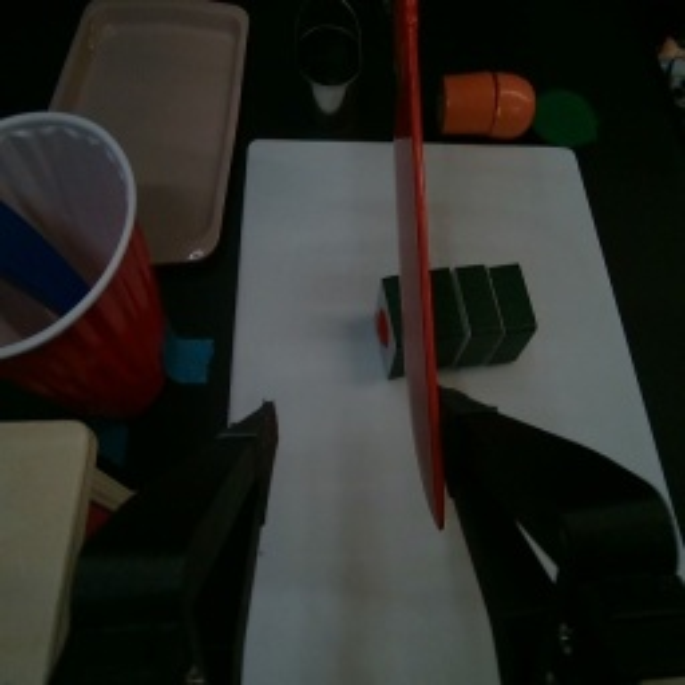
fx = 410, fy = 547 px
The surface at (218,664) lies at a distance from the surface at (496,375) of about 9.4 inches.
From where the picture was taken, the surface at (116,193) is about 8.2 inches away.
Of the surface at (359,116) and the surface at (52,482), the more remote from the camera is the surface at (359,116).
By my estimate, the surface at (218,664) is 3.8 inches from the camera.
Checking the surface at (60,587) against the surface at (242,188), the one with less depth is the surface at (60,587).
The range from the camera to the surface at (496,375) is 11.4 inches.
